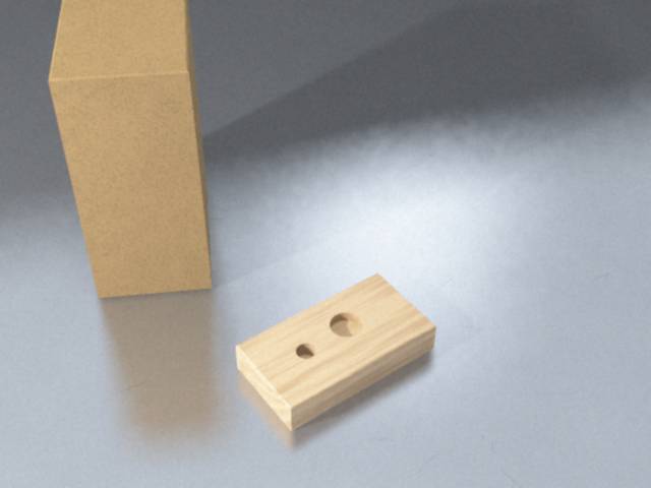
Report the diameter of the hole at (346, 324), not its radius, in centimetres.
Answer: ~1.4 centimeters.
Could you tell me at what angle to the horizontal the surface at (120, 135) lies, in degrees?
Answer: ~90°.
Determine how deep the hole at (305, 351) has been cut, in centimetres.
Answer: ~0.7 centimeters.
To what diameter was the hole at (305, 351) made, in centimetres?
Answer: ~0.8 centimeters.
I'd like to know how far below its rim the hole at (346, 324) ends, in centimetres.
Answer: ~0.5 centimeters.
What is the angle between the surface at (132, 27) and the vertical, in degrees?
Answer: ~90°.
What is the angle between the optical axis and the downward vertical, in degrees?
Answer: ~48°.
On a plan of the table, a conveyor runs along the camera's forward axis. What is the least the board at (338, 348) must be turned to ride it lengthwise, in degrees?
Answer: ~54°.
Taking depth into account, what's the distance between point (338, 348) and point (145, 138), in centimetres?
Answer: ~11.6 centimeters.
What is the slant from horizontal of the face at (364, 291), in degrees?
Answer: ~0°.
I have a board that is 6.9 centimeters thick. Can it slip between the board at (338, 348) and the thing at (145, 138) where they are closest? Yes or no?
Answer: No.
